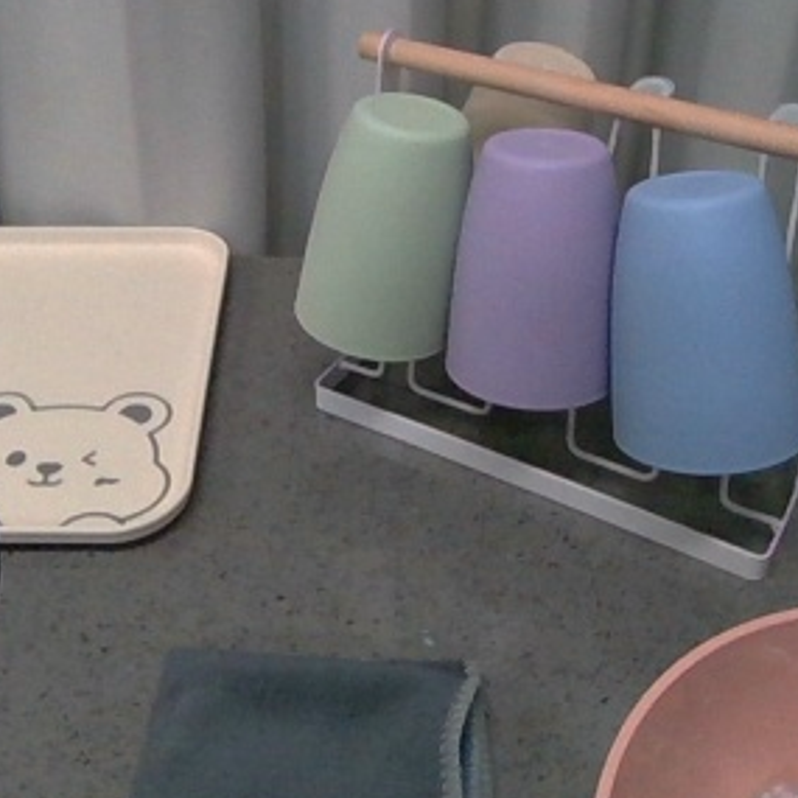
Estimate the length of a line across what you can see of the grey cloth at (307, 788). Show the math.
True size ≈ 12.3 cm
Edge pixels: (133, 788), (494, 788)
Size in the image = 494 − 133 = 361 px
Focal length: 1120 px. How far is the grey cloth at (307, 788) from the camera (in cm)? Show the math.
Distance from the camera = focal length × true size / size in the image = 1120 × 12.3 / 361 = 38.2 cm
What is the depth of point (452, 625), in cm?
45.1
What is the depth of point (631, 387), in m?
0.454
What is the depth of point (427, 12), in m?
0.647
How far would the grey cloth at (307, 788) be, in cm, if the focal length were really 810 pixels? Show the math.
Distance from the camera = focal length × true size / size in the image = 810 × 12.3 / 361 = 27.6 cm
